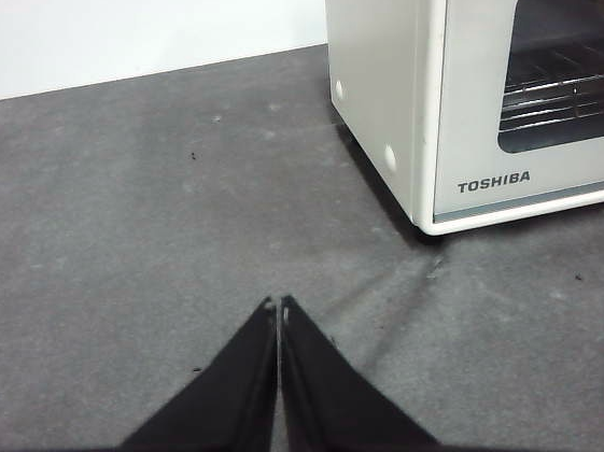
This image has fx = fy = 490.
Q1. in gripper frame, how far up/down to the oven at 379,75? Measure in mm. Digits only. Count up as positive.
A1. 34

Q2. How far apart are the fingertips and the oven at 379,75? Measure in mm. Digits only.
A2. 210

